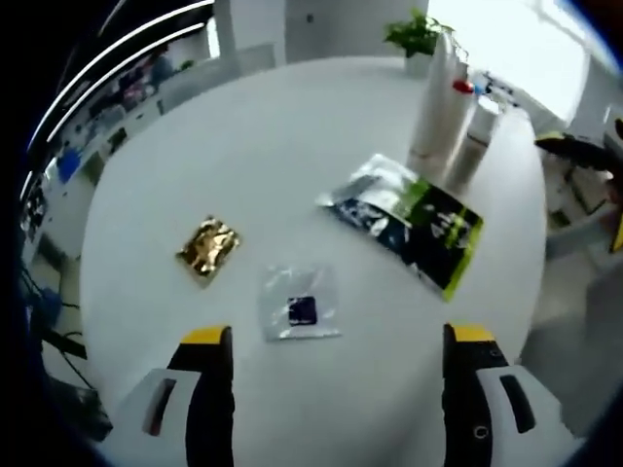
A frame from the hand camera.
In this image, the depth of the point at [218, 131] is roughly 331 millimeters.
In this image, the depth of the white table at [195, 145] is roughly 310 millimeters.
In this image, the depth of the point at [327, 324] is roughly 149 millimeters.
